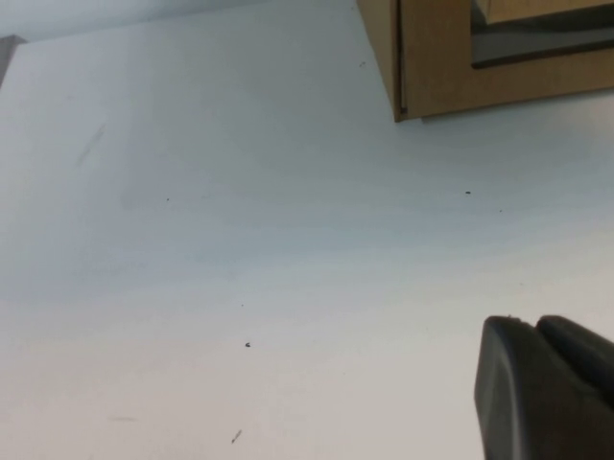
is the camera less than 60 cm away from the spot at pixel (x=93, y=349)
Yes.
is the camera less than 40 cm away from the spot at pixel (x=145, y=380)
Yes.
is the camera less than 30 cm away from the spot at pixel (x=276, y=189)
No.
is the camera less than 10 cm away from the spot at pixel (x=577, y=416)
Yes.
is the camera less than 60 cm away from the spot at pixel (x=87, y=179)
Yes.
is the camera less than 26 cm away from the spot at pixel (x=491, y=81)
No.
